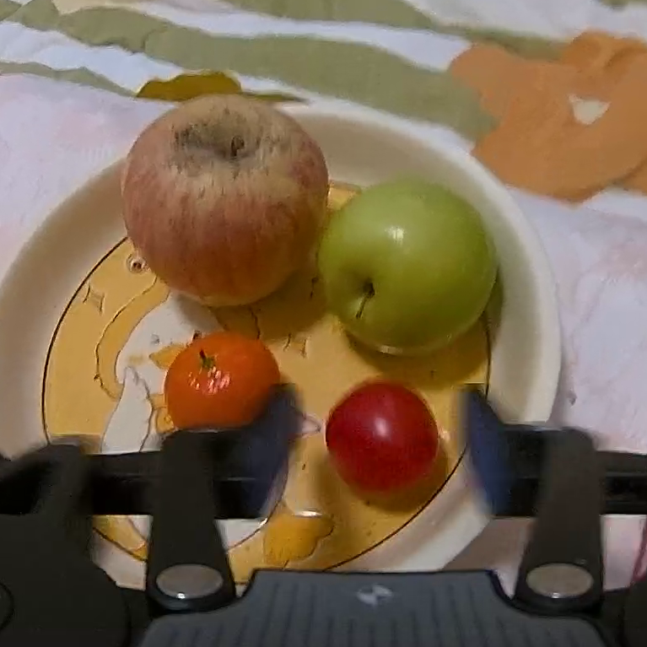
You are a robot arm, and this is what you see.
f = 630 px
Left/right direction to push the small mandarin to the small red fruit at (382, 434): right.
If the robot picked up the pink cloth at (42, 135), it would carry it to the small red fruit at (382, 434) by moving it to the right in the frame.
In this photo, the way the small mandarin must go, left or right, to reach the cream plate at (8, 321) is left.
Moving the cream plate at (8, 321) over to the big red apple requires a horizontal shift in the frame to the right.
In distance from the camera, the pink cloth at (42, 135) compared with the small mandarin is farther.
The vertical direction in the picture that takes the cream plate at (8, 321) to the big red apple is up.
In this shot, the vertical image direction of the pink cloth at (42, 135) with respect to the small mandarin is up.
For the pink cloth at (42, 135) versus the small red fruit at (382, 434) in the camera frame, the vertical direction is up.
